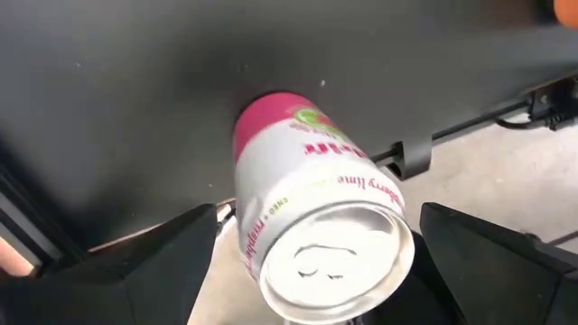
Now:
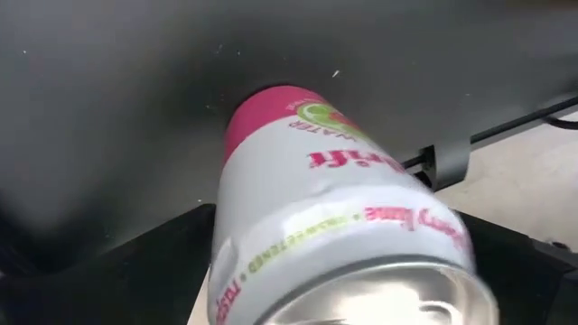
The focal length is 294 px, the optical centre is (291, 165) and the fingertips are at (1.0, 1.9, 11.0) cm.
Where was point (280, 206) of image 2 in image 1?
[288, 175]
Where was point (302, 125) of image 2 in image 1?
[298, 126]
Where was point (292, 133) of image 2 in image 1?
[291, 132]
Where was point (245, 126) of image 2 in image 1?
[252, 127]
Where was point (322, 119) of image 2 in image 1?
[312, 121]
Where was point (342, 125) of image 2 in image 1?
[327, 126]
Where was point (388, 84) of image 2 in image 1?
[365, 91]
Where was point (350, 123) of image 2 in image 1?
[334, 123]
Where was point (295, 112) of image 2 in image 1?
[293, 115]
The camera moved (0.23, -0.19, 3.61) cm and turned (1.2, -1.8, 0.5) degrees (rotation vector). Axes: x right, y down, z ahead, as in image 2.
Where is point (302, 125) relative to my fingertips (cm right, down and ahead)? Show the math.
Match in image 1: (298, 126)
Lens distortion: small
Corrected for the turn = (298, 126) rotated by (-1.2, 1.8, -0.5) degrees = (307, 132)
Shift in y = 132 - 125 = 7 px, too small to triangulate
Depth ≈ 9.7 cm
Right of the camera = (x - centre x) × depth / focal length = (302 - 291) × 9.7 / 294 = 0.4 cm
Down from the camera = (y - centre y) × depth / focal length = (125 - 165) × 9.7 / 294 = -1.3 cm
Offset = (right, down, depth) - fingertips = (0.4, -1.3, 9.7) - (1.0, 1.9, 11.0) = (-0.6, -3.2, -1.3) cm
Between the fingers? no
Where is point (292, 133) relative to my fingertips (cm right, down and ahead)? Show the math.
Match in image 1: (291, 132)
Lens distortion: small
Corrected for the turn = (291, 132) rotated by (-1.2, 1.8, -0.5) degrees = (300, 138)
Shift in x = 300 - 292 = 8 px, too small to triangulate
Depth ≈ 9.3 cm
Right of the camera = (x - centre x) × depth / focal length = (292 - 291) × 9.3 / 294 = 0.0 cm
Down from the camera = (y - centre y) × depth / focal length = (133 - 165) × 9.3 / 294 = -1.0 cm
Offset = (right, down, depth) - fingertips = (0.0, -1.0, 9.3) - (1.0, 1.9, 11.0) = (-1.0, -2.9, -1.7) cm
Between the fingers? no
